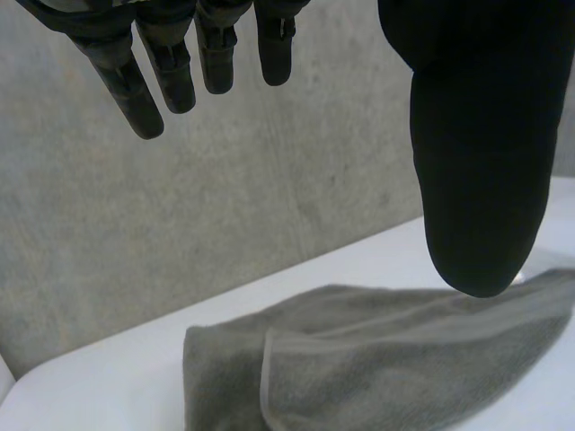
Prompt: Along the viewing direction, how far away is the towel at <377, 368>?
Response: about 0.365 m

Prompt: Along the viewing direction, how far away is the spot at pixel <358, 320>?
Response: about 0.488 m

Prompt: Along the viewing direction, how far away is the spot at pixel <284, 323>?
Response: about 0.505 m

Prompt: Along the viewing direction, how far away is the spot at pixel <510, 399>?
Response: about 0.327 m

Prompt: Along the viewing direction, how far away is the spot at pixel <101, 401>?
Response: about 0.480 m

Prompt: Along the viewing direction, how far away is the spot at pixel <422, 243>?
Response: about 0.690 m

